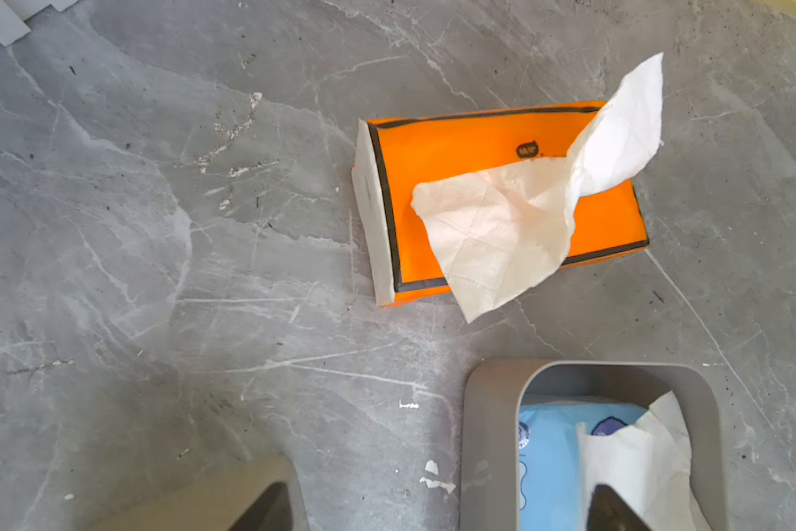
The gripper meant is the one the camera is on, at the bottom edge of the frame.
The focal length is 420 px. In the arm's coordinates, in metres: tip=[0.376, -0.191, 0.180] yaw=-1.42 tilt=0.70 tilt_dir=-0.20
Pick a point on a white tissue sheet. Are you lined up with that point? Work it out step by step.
White tissue sheet: at (506, 231)
Where the gripper would land, going straight down: (356, 409)
Gap right in the picture ≈ 0.053 m
Gap up in the picture ≈ 0.081 m
Picture right, in the arm's axes = (cos(yaw), sin(yaw)) = (cos(-1.42), sin(-1.42)) = (0.150, -0.989)
Picture up, in the arm's axes = (-sin(yaw), cos(yaw)) = (0.989, 0.150)
Move = gap right × picture right + gap up × picture up = 0.053 × (0.150, -0.989) + 0.081 × (0.989, 0.150) = (0.088, -0.040) m
Goal = tip + move = (0.376, -0.191) + (0.088, -0.040) = (0.464, -0.231) m
Distance to move = √(0.088² + (-0.040)²) = 0.097 m
Lined up (within 0.02 m)? 0.097 ≥ 0.02, so no
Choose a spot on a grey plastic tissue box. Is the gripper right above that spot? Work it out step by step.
Grey plastic tissue box: at (485, 490)
Where the gripper would land, going straight down: (356, 409)
Gap right in the picture ≈ 0.065 m
Gap up in the picture ≈ -0.037 m
Picture right, in the arm's axes = (cos(yaw), sin(yaw)) = (cos(-1.42), sin(-1.42)) = (0.150, -0.989)
Picture up, in the arm's axes = (-sin(yaw), cos(yaw)) = (0.989, 0.150)
Move = gap right × picture right + gap up × picture up = 0.065 × (0.150, -0.989) + (-0.037) × (0.989, 0.150) = (-0.027, -0.070) m
Goal = tip + move = (0.376, -0.191) + (-0.027, -0.070) = (0.349, -0.261) m
Distance to move = √((-0.027)² + (-0.070)²) = 0.075 m
Lined up (within 0.02 m)? 0.075 ≥ 0.02, so no
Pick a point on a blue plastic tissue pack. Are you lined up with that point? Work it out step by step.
Blue plastic tissue pack: at (547, 490)
Where the gripper would land, going straight down: (356, 409)
Gap right in the picture ≈ 0.095 m
Gap up in the picture ≈ -0.036 m
Picture right, in the arm's axes = (cos(yaw), sin(yaw)) = (cos(-1.42), sin(-1.42)) = (0.150, -0.989)
Picture up, in the arm's axes = (-sin(yaw), cos(yaw)) = (0.989, 0.150)
Move = gap right × picture right + gap up × picture up = 0.095 × (0.150, -0.989) + (-0.036) × (0.989, 0.150) = (-0.021, -0.099) m
Goal = tip + move = (0.376, -0.191) + (-0.021, -0.099) = (0.355, -0.290) m
Distance to move = √((-0.021)² + (-0.099)²) = 0.101 m
Lined up (within 0.02 m)? 0.101 ≥ 0.02, so no
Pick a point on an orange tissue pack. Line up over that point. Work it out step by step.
Orange tissue pack: at (447, 154)
Where the gripper would land, going straight down: (356, 409)
Gap right in the picture ≈ 0.033 m
Gap up in the picture ≈ 0.121 m
Picture right, in the arm's axes = (cos(yaw), sin(yaw)) = (cos(-1.42), sin(-1.42)) = (0.150, -0.989)
Picture up, in the arm's axes = (-sin(yaw), cos(yaw)) = (0.989, 0.150)
Move = gap right × picture right + gap up × picture up = 0.033 × (0.150, -0.989) + 0.121 × (0.989, 0.150) = (0.125, -0.014) m
Goal = tip + move = (0.376, -0.191) + (0.125, -0.014) = (0.501, -0.205) m
Distance to move = √(0.125² + (-0.014)²) = 0.126 m
Lined up before moving (within 0.02 m)? 0.126 ≥ 0.02, so no
